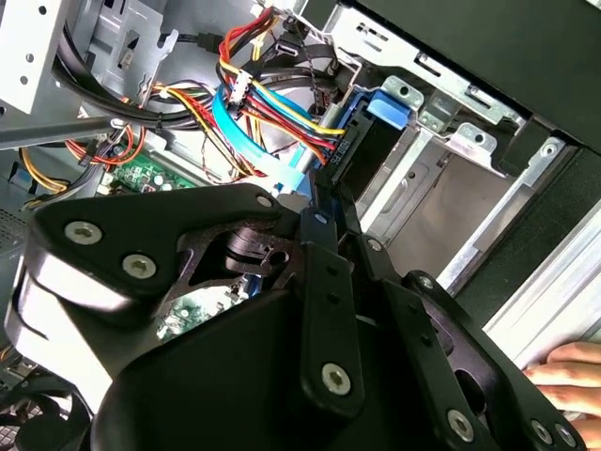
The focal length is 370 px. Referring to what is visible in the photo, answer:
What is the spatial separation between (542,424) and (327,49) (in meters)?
0.223

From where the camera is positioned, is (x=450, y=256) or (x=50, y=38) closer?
(x=50, y=38)

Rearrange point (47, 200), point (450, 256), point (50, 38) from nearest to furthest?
point (50, 38)
point (450, 256)
point (47, 200)

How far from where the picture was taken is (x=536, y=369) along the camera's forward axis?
0.348 m

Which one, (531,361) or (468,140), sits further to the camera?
(531,361)

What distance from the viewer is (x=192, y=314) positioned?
362mm

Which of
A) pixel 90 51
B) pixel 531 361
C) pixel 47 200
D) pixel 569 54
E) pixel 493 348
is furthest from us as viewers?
pixel 531 361

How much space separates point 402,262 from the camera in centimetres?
28.1

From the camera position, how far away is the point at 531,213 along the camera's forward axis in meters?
0.143

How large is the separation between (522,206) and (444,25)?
75 mm

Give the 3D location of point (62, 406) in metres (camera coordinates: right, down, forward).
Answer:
(-0.217, 0.167, 0.336)

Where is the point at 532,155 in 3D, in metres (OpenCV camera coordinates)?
(0.089, -0.026, 0.141)

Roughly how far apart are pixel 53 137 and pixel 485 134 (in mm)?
245

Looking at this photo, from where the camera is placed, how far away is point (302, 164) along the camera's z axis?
0.569 ft

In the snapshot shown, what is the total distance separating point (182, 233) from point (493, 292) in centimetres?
13.1

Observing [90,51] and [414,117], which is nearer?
[414,117]

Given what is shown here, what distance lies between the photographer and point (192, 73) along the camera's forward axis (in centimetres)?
30.3

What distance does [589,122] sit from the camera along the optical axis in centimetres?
13.1

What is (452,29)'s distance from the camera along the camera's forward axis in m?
0.127

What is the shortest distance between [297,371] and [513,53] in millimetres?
129

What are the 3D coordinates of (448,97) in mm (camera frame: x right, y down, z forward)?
(61, -52, 152)

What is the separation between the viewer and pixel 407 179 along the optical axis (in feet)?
1.024
